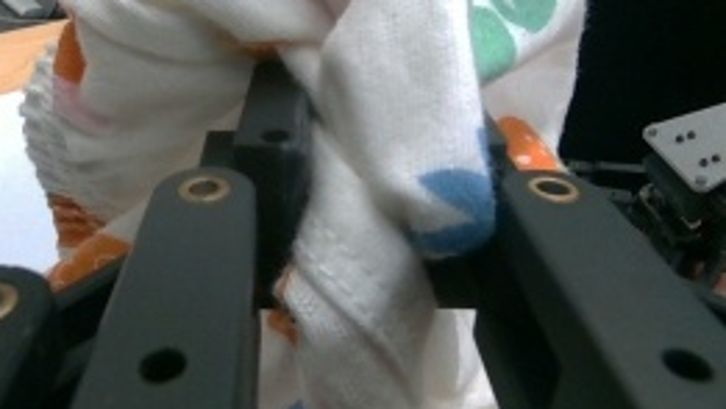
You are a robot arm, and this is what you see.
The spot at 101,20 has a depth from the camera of 9.9 cm.
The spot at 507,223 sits 8.0 cm from the camera.
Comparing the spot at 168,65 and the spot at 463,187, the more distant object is the spot at 168,65.
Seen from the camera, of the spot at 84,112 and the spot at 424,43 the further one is the spot at 84,112.
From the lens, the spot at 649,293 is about 6.6 cm away.
